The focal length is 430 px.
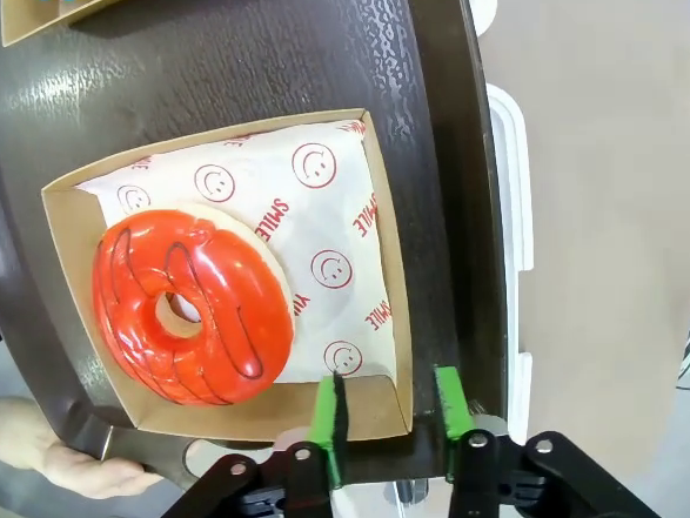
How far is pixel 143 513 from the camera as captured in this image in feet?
7.09

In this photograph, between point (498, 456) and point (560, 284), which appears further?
point (560, 284)

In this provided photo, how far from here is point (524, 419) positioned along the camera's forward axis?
1.489 ft

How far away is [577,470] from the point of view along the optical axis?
0.273ft

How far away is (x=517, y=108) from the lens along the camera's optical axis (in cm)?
33.8

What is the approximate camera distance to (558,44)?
332 millimetres

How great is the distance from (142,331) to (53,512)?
382.6 centimetres

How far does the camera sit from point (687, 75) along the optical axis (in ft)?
1.05

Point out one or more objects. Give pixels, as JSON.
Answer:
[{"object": "red donut", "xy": [193, 303]}, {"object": "card boat", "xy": [380, 280]}]

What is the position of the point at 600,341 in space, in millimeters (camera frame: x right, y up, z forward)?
(302, -96, 437)

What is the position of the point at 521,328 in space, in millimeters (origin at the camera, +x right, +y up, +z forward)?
(194, -76, 438)

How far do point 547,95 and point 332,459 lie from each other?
377 mm

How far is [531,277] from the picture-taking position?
417mm

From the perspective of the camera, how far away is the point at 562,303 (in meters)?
0.42

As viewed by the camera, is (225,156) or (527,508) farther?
(225,156)

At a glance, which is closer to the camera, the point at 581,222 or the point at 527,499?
the point at 527,499

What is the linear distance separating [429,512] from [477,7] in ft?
2.18

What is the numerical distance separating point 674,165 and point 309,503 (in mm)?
481
